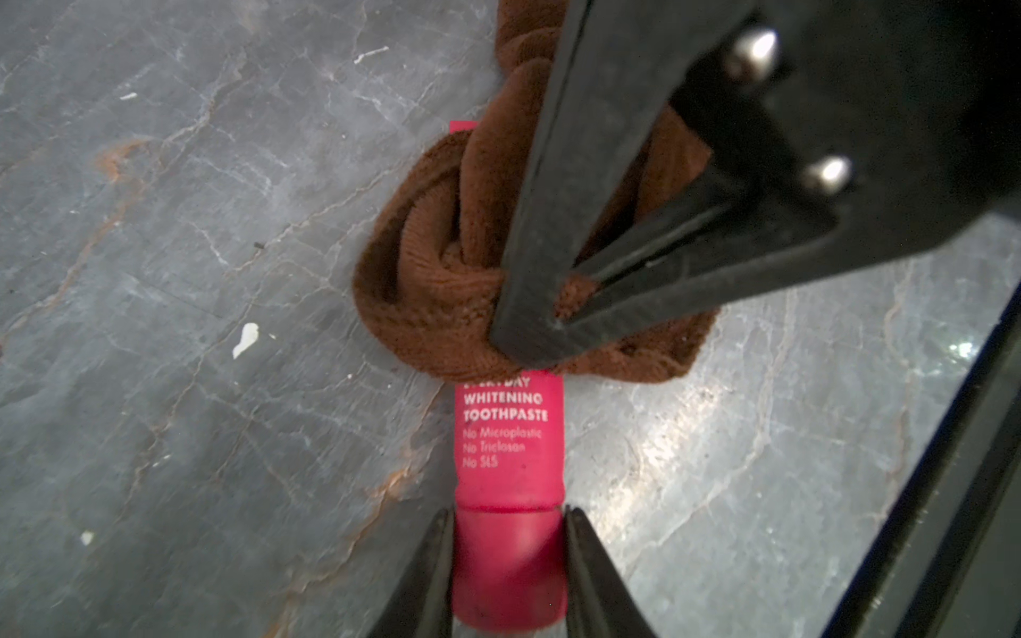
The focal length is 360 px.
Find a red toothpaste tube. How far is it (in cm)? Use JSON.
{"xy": [508, 590], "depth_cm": 7.7}
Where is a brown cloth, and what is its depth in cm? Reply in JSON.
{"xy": [427, 273], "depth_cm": 8.4}
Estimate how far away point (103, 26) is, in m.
0.142
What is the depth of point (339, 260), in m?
0.126
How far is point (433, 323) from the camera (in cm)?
8.3
